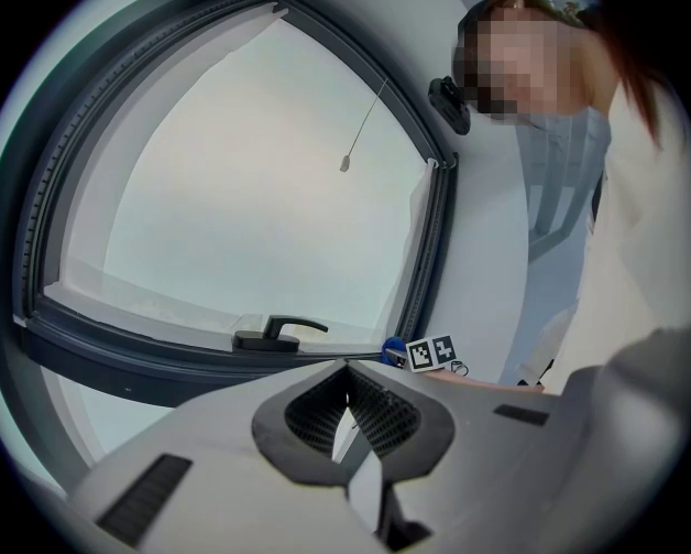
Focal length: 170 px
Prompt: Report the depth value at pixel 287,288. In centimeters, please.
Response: 30.2 centimeters

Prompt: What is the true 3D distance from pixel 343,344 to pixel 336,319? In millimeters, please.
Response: 79 millimeters

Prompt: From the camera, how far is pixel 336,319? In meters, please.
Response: 0.388 meters

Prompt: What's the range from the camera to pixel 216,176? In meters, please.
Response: 0.193 meters

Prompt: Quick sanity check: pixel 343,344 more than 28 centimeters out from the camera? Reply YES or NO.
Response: YES

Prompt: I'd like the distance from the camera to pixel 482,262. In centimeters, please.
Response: 41.6 centimeters

